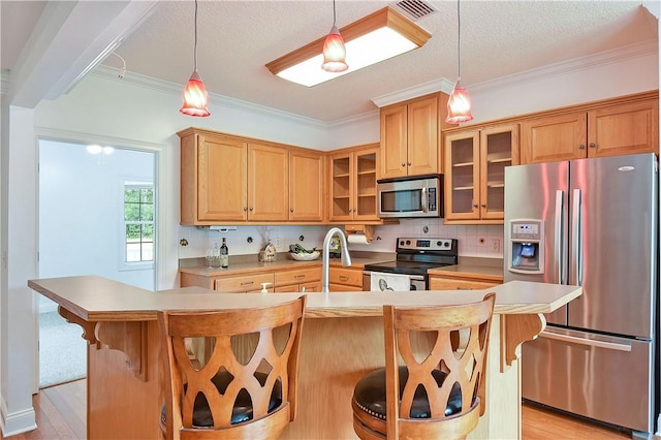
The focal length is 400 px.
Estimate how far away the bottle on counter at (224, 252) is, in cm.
387.9
